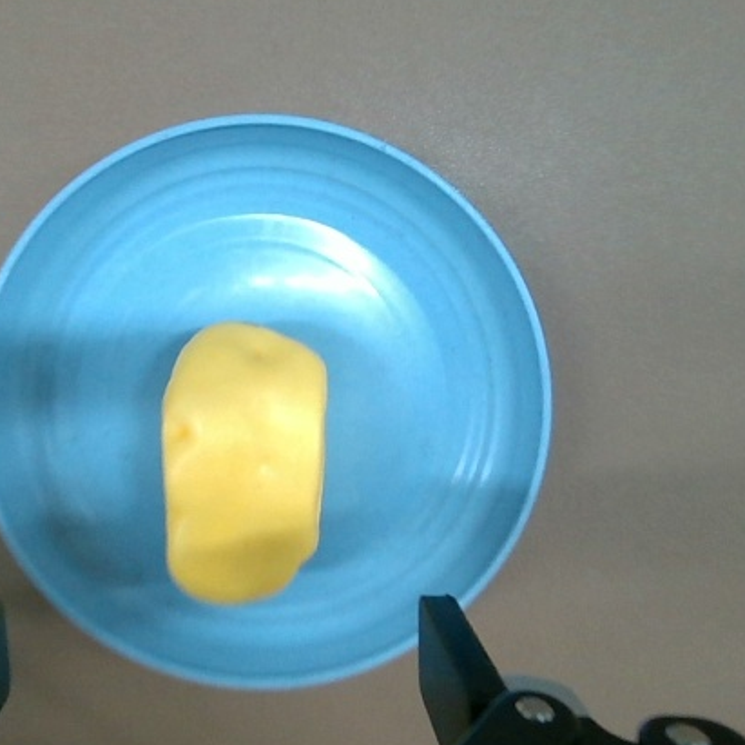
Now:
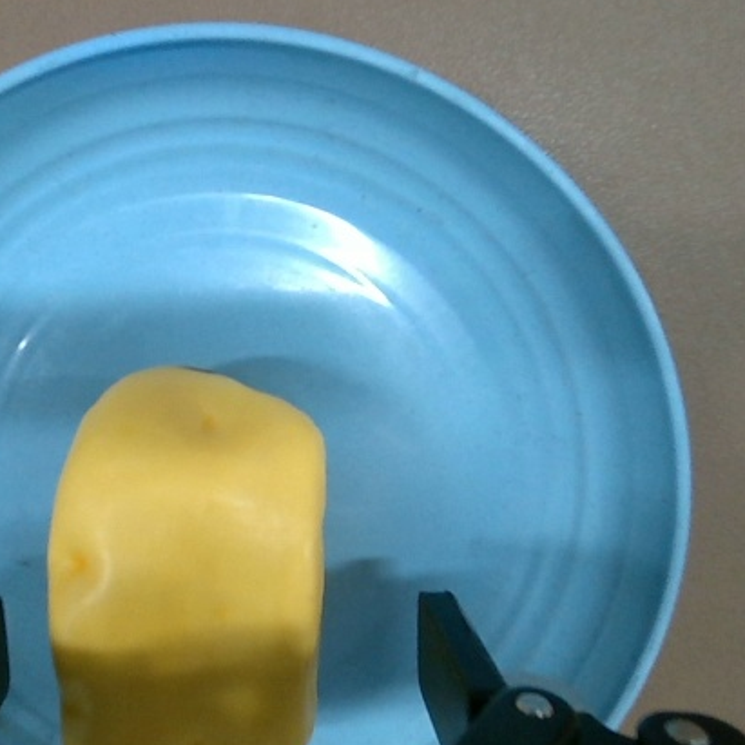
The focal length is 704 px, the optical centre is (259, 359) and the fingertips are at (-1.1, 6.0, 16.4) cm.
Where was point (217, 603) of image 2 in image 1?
[263, 455]
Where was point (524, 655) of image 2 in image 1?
[441, 536]
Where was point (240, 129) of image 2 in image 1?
[273, 175]
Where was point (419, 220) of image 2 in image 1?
[389, 233]
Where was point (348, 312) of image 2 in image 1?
[343, 292]
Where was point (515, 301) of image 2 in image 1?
[449, 286]
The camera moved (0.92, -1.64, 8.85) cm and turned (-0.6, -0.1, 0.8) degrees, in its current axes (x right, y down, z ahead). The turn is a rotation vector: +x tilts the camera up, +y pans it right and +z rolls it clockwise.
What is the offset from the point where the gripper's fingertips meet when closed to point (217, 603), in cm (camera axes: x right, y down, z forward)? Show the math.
Same point in image 1: (263, 455)
Lens distortion: small
Corrected for the turn = (263, 455) rotated by (0.6, 0.1, -0.8) degrees = (266, 447)
Shift in y = 447 - 603 = -156 px
Pixels from centre = 447 - 359 = 88 px
Depth = (focal length · move down - pixels from centre · move ahead) / shift = (704 · (-1.64) - 88 · 8.85) / (-156) = (-1154.56 - 778.8) / (-156) = -1933.36 / (-156) = 12.4 cm
Right of the camera = (x - centre x) · depth / focal length = (217 - 259) · 12.4 / 704 = -0.7 cm
Down from the camera = (y - centre y) · depth / focal length = (603 - 359) · 12.4 / 704 = 4.3 cm
Offset = (right, down, depth) - fingertips = (-0.7, 4.3, 12.4) - (-1.1, 6.0, 16.4) = (0.4, -1.7, -4.0) cm
Would closing now pinch that exact spot? no
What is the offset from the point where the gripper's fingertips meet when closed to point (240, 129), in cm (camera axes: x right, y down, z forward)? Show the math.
Same point in image 1: (273, 175)
Lens distortion: small
Corrected for the turn = (273, 175) rotated by (0.6, 0.1, -0.8) degrees = (272, 167)
Shift in y = 167 - 129 = 38 px
Pixels from centre = 167 - 359 = -192 px
Depth = (focal length · move down - pixels from centre · move ahead) / shift = (704 · (-1.64) - (-192) · 8.85) / 38 = (-1154.56 - (-1699.2)) / 38 = 544.64 / 38 = 14.3 cm
Right of the camera = (x - centre x) · depth / focal length = (240 - 259) · 14.3 / 704 = -0.4 cm
Down from the camera = (y - centre y) · depth / focal length = (129 - 359) · 14.3 / 704 = -4.7 cm
Offset = (right, down, depth) - fingertips = (-0.4, -4.7, 14.3) - (-1.1, 6.0, 16.4) = (0.7, -10.7, -2.1) cm
Would closing now pinch that exact spot? no
